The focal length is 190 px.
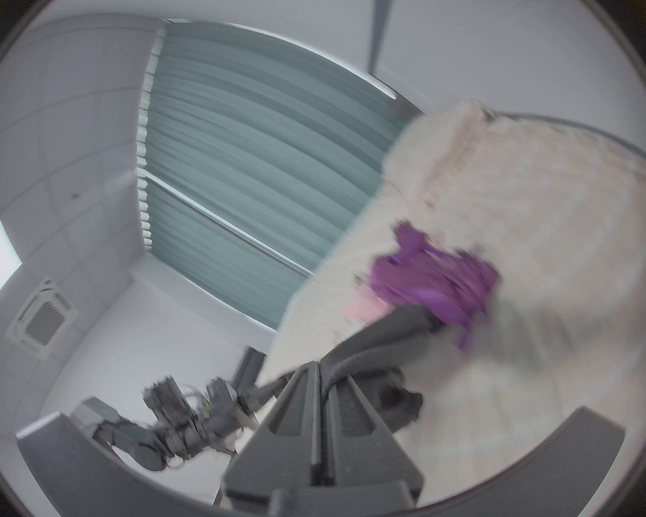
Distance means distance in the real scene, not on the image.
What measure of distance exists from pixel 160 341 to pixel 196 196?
2265 mm

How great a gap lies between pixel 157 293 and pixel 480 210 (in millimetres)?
3818

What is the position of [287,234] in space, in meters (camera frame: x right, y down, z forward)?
(-0.362, -0.249, 1.922)

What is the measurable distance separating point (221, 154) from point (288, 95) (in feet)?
2.64

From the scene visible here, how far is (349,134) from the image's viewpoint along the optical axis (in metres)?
1.30

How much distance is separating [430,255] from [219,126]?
1.89m

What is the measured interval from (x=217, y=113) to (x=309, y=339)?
191.3 cm

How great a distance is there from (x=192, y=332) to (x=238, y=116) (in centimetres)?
296.8

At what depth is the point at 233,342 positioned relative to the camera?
269.9 cm

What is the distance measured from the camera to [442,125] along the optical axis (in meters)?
0.49

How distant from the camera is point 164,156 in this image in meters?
1.54

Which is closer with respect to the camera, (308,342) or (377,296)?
(377,296)

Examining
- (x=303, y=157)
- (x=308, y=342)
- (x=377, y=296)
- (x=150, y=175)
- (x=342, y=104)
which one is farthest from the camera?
(x=150, y=175)

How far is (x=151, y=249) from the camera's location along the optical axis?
2.55 m

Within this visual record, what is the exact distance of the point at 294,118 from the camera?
50.07 inches

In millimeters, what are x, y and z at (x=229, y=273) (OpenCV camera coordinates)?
(-1313, 210, 2471)

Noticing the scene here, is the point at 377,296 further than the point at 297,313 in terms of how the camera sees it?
No

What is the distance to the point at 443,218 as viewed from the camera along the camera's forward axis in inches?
18.26

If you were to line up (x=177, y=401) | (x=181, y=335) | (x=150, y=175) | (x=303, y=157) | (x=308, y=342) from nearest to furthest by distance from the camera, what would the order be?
1. (x=177, y=401)
2. (x=308, y=342)
3. (x=303, y=157)
4. (x=150, y=175)
5. (x=181, y=335)

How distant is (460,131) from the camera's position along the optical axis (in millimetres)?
436

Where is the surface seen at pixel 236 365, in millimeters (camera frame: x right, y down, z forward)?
(-1355, 1685, 2532)

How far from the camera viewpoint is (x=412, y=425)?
0.779 feet

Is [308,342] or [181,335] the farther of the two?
[181,335]
